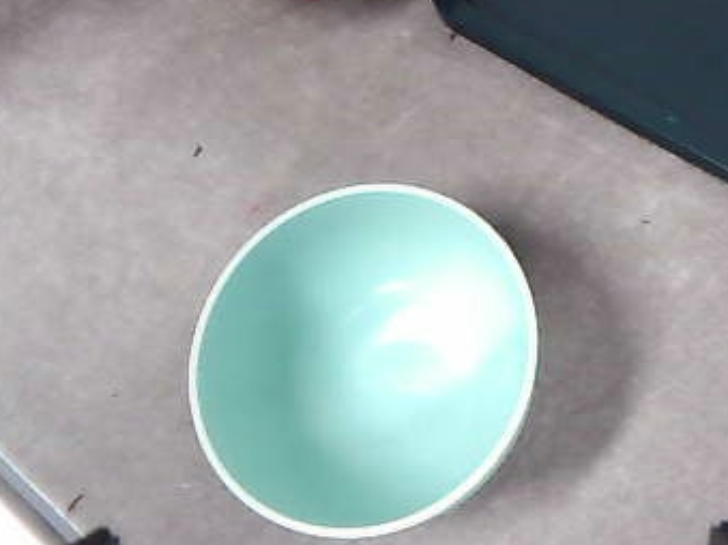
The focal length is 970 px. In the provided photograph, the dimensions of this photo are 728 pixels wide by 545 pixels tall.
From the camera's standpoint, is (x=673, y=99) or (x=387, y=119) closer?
(x=673, y=99)

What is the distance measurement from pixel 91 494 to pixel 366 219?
0.522ft

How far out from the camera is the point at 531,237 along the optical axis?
366mm

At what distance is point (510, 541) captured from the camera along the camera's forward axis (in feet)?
1.077

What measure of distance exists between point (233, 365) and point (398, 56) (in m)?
0.157

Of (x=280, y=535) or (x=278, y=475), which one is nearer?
(x=278, y=475)

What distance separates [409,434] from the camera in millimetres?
351

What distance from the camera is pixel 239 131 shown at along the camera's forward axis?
0.428 meters

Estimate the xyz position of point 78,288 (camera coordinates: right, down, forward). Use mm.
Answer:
(-123, 7, 427)

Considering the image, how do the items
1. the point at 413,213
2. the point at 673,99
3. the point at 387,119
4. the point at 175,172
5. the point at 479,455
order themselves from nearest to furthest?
the point at 479,455, the point at 413,213, the point at 673,99, the point at 387,119, the point at 175,172

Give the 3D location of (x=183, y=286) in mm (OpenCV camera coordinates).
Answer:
(-75, 6, 410)

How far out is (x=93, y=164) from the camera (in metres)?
0.448

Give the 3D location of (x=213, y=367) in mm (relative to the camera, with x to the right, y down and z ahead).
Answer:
(-51, 33, 331)

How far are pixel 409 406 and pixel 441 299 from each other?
4.2 centimetres

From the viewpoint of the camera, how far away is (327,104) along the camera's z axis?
16.46 inches

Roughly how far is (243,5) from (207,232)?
0.364 ft

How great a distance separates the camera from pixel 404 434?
0.351 m

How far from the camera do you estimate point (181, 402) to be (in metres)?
0.391

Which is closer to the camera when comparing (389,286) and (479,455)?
(479,455)

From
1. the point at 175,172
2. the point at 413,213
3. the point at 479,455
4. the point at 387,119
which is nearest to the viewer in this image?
the point at 479,455

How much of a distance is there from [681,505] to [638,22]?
0.186m

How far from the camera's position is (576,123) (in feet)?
1.232

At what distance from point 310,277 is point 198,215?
82 millimetres
